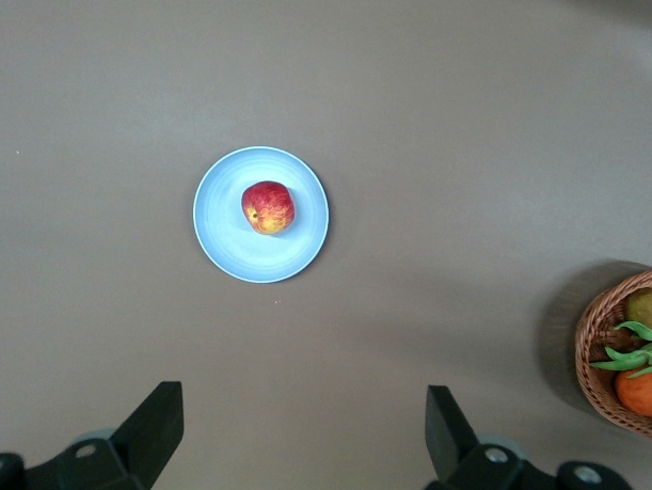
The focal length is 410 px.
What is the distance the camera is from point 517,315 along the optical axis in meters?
0.636

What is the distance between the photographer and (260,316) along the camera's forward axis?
2.129ft

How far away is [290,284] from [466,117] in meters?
0.363

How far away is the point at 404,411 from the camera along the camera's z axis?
65.7 centimetres

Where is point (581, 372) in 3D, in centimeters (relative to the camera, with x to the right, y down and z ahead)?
(36.5, 18.2, 57.9)

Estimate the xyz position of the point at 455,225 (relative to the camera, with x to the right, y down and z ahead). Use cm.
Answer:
(19.6, -2.9, 62.5)

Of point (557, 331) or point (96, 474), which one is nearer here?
point (96, 474)

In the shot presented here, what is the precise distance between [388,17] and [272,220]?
339 millimetres

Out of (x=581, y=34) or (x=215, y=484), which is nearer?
(x=581, y=34)

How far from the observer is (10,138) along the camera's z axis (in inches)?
24.94

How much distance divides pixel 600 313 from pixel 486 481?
585 millimetres

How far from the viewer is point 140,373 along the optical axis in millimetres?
665

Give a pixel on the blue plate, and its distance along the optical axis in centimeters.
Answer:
[242, 249], 62.8 centimeters

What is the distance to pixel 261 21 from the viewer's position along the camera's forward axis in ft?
1.984

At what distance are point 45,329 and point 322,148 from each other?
0.528 metres

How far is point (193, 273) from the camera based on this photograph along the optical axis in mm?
645

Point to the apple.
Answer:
(268,207)

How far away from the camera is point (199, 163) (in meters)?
0.628

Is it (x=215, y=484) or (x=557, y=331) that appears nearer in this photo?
(x=557, y=331)
